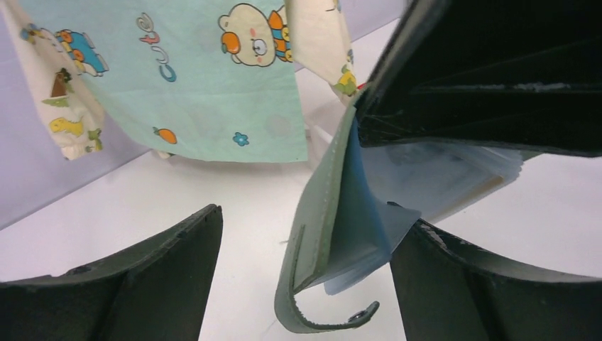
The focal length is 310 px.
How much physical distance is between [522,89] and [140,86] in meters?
0.474

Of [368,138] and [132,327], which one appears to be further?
[368,138]

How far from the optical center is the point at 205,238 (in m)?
0.122

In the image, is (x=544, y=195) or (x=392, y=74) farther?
(x=544, y=195)

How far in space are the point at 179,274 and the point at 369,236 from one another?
0.062 meters

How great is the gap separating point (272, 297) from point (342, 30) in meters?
0.344

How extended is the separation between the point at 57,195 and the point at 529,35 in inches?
30.42

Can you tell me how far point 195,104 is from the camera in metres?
0.436

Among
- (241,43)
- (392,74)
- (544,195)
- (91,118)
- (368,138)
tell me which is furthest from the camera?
(91,118)

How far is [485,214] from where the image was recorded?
16.68 inches

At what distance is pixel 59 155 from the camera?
0.587 metres

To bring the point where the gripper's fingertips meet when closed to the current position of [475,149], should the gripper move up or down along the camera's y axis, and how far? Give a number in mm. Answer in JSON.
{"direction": "up", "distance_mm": 27}

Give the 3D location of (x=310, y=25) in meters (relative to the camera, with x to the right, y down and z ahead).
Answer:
(0.005, -0.167, 0.349)

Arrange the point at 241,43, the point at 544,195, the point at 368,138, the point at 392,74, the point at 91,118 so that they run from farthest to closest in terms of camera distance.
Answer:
the point at 91,118, the point at 544,195, the point at 241,43, the point at 368,138, the point at 392,74

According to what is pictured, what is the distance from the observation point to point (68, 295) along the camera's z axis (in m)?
0.052

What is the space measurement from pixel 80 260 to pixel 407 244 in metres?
0.555

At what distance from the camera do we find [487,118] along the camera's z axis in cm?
9.7

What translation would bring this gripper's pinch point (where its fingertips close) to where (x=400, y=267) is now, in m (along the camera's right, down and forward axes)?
(0.040, 0.020, -0.026)

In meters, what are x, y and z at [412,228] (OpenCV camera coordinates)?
(0.039, 0.021, 0.112)

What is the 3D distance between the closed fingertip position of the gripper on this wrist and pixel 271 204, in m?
0.355

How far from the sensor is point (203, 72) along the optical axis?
1.297 ft

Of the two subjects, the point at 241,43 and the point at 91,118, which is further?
the point at 91,118

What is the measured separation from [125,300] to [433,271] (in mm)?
82

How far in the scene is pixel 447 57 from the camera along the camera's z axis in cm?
8.3

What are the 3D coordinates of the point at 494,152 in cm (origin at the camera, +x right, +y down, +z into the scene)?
(7.2, -0.7, 11.7)

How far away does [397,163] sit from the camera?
0.410 feet

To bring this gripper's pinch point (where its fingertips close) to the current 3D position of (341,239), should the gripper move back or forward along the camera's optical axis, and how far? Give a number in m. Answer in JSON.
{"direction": "back", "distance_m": 0.045}
